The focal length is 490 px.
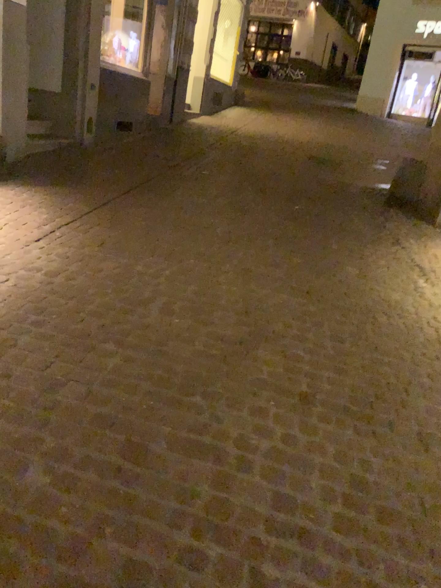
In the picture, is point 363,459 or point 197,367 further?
point 197,367

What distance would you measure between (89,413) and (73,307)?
2.86ft

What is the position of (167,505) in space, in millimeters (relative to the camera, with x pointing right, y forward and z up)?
(-163, 1531, -683)

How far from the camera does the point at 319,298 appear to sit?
323 centimetres

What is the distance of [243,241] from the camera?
4.02 m

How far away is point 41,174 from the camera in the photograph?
4852 millimetres

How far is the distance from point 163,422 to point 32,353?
2.32 ft

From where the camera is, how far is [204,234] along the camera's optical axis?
4.01m

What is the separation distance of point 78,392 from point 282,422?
841 millimetres

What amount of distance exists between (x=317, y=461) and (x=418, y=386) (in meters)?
0.95

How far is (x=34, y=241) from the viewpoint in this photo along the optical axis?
337cm

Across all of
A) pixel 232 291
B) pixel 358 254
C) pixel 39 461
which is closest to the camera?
pixel 39 461

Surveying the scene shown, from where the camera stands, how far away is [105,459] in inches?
65.1

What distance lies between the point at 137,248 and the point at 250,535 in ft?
7.78

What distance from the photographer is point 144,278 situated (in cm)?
306

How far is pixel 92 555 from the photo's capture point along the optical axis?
1328mm

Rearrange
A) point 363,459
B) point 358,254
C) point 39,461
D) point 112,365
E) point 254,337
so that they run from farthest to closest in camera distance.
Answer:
point 358,254, point 254,337, point 112,365, point 363,459, point 39,461

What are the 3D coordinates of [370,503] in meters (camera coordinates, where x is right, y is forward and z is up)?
(0.53, 1.73, -0.76)

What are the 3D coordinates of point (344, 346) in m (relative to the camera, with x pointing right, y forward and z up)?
(0.70, 2.73, -0.33)

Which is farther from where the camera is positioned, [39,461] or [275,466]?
[275,466]

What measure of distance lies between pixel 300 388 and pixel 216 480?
76 cm

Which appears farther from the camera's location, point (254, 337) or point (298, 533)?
point (254, 337)

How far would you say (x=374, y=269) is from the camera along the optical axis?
3963mm
